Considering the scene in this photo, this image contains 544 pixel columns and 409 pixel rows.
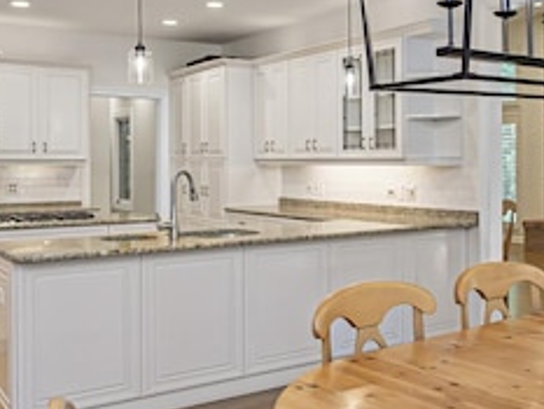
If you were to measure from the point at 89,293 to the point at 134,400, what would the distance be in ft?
2.10

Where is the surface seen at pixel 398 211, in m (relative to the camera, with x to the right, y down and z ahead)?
(1.03, 0.05, 5.88)

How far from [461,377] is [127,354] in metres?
2.42

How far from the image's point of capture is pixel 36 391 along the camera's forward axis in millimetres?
3798

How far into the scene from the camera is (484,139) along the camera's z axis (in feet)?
16.3

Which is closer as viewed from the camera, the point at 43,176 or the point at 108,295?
the point at 108,295

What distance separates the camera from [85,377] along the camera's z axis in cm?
391

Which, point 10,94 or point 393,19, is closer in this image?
point 393,19

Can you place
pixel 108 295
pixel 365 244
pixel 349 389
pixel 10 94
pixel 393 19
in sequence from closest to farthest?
pixel 349 389, pixel 108 295, pixel 365 244, pixel 393 19, pixel 10 94

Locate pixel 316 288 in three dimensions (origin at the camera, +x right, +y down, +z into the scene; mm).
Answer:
(292, 517, 4623)

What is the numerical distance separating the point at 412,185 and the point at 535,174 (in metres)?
4.31

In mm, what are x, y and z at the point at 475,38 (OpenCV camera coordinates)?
(1418, -1153, 4957)

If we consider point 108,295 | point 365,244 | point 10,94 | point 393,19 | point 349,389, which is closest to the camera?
point 349,389

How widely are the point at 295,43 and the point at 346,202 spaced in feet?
5.48

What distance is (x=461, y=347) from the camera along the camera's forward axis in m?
2.27

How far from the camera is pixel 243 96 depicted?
7157mm

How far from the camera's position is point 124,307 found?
3993 millimetres

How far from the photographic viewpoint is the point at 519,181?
9.63 m

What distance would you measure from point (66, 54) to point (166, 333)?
14.1ft

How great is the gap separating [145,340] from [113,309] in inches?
9.9

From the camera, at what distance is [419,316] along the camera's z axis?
2.53 metres

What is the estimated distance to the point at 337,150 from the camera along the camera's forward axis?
5.97 metres
